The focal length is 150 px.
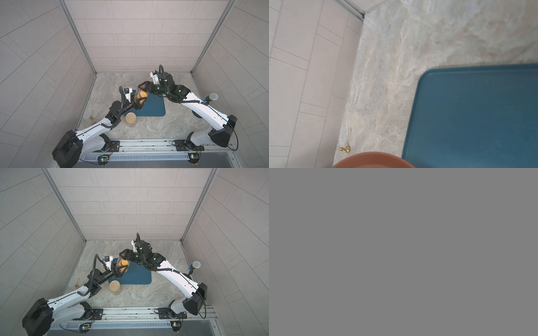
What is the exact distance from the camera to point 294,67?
0.538m

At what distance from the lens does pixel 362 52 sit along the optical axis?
0.666 metres

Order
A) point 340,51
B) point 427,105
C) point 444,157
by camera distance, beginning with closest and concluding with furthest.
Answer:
1. point 444,157
2. point 427,105
3. point 340,51

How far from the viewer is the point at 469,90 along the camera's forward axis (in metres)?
0.372

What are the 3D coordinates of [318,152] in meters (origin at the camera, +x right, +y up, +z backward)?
(-0.381, -0.285, -0.600)

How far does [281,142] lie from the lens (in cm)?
48.7

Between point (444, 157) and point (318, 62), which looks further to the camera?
point (318, 62)

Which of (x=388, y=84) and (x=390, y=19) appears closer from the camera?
(x=388, y=84)

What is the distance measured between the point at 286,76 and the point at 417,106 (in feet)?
1.610

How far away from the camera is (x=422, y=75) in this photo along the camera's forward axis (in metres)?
0.445

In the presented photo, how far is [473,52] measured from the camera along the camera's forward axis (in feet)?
1.299

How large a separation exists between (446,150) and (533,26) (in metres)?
0.266

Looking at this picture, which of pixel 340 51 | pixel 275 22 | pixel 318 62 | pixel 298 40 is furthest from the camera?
pixel 340 51

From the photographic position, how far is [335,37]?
67.7cm

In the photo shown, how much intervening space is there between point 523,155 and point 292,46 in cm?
71.2

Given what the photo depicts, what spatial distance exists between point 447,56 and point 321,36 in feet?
1.668

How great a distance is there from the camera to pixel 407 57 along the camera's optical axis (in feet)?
1.657

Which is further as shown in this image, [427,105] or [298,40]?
[298,40]

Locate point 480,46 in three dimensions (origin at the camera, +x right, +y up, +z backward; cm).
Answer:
(16.2, 7.1, -39.1)

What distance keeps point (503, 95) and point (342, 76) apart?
0.601 metres

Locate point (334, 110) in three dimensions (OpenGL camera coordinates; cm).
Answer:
(-32.4, -11.3, -66.6)

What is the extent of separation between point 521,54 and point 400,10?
38.2cm

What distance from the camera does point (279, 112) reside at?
48.8 cm
